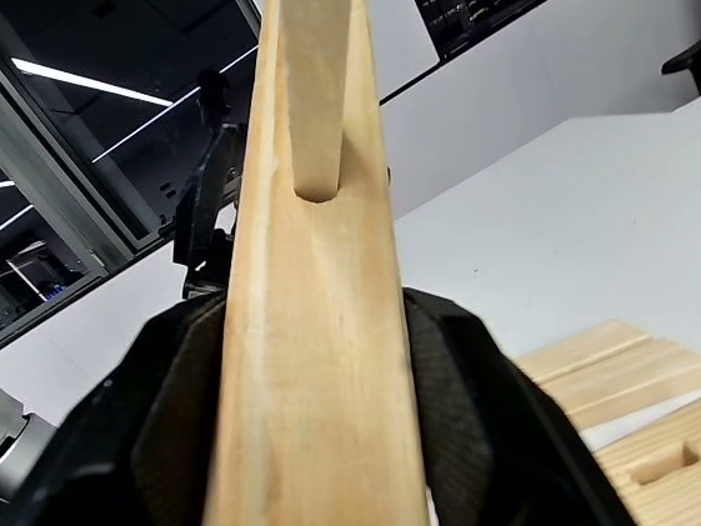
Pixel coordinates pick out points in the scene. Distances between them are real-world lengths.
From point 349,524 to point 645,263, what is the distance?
0.429 metres

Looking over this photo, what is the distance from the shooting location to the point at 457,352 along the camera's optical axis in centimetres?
6.7

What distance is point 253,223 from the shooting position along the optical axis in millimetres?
90

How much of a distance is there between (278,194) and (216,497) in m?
0.065

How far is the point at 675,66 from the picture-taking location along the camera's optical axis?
3.764ft

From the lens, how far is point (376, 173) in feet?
0.318

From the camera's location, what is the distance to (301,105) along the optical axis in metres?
0.075

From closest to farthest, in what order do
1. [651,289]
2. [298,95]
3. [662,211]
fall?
1. [298,95]
2. [651,289]
3. [662,211]

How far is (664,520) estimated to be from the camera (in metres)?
0.193

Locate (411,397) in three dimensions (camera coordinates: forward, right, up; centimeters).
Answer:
(7.5, 1.2, -2.7)

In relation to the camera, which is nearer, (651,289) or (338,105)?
(338,105)

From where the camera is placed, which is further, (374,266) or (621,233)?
(621,233)

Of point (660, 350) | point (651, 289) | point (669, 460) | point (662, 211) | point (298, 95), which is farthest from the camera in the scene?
point (662, 211)

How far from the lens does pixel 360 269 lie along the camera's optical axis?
85 millimetres

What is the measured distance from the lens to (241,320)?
0.078 metres

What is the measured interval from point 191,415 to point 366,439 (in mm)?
32

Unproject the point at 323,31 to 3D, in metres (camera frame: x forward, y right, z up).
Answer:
(0.066, -0.005, 0.039)

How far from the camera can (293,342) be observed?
0.076 metres

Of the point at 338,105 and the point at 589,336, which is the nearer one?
the point at 338,105

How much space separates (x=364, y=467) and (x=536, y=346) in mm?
338

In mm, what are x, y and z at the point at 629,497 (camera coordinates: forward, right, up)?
(209, 150, -127)

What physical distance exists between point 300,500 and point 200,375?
2.9 cm

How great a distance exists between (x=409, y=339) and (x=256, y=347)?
3.4cm
